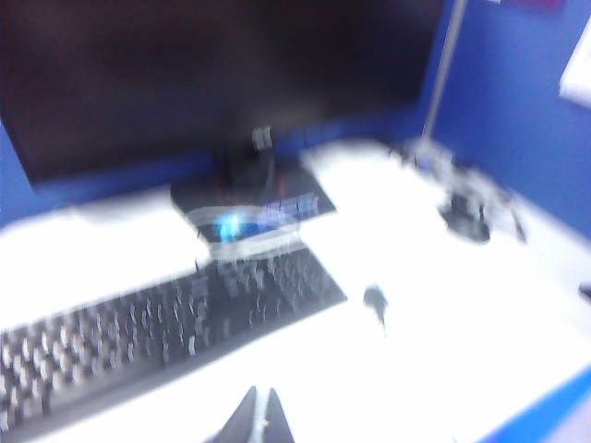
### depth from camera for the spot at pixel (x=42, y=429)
42 centimeters

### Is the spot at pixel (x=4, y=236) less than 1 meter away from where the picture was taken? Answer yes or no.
Yes

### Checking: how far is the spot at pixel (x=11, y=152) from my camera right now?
61 centimeters

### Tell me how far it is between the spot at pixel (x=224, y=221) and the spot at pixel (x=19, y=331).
31 centimeters

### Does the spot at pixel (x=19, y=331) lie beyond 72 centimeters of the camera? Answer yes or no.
No

